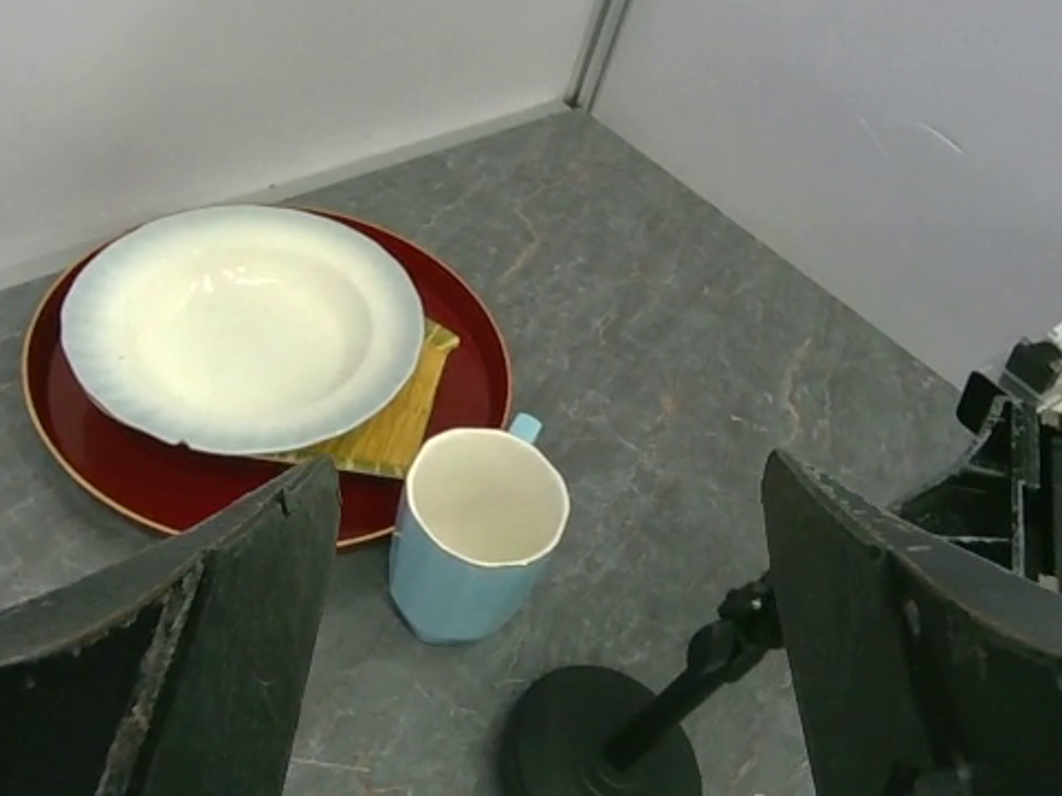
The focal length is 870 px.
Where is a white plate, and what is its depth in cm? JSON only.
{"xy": [231, 330], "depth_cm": 55.2}
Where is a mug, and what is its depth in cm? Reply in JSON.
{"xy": [482, 517], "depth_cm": 42.0}
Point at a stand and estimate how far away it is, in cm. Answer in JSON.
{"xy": [599, 770], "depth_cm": 44.1}
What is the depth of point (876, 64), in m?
0.771
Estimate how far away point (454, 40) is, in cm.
78.4
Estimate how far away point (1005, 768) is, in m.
0.068
